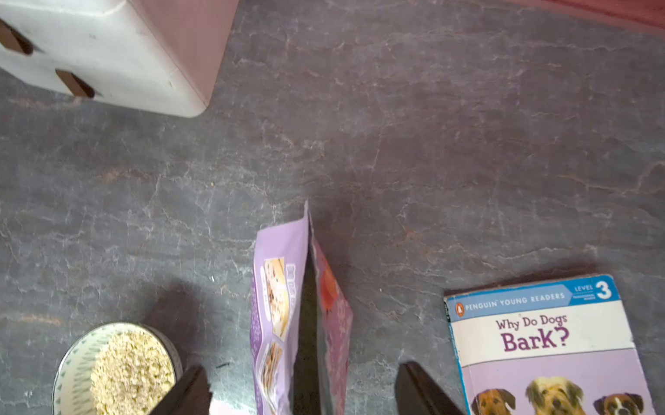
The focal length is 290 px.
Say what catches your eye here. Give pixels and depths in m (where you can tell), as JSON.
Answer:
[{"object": "pouch", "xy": [276, 320]}, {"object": "blue dog book", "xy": [551, 364], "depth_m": 0.303}]

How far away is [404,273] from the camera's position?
326mm

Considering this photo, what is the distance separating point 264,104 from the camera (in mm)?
355

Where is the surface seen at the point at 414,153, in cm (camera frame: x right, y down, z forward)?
(9.1, -5.7, 35.0)

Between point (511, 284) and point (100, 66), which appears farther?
point (511, 284)

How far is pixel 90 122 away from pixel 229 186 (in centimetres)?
20.4

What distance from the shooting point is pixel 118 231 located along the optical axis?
32.1cm

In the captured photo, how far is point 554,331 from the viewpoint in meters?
0.306

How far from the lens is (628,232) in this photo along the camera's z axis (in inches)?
13.47

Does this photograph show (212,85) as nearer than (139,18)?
No

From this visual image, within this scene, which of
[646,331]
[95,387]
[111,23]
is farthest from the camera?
[646,331]

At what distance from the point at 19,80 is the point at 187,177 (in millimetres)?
277

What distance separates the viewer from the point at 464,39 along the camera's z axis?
37.8cm

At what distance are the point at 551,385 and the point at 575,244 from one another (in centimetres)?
13.6

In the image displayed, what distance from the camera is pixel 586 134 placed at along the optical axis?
36.1 cm

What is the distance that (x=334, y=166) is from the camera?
0.344m

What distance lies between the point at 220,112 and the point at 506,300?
371mm

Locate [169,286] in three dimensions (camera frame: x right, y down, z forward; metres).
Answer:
(-0.186, 0.084, 0.312)
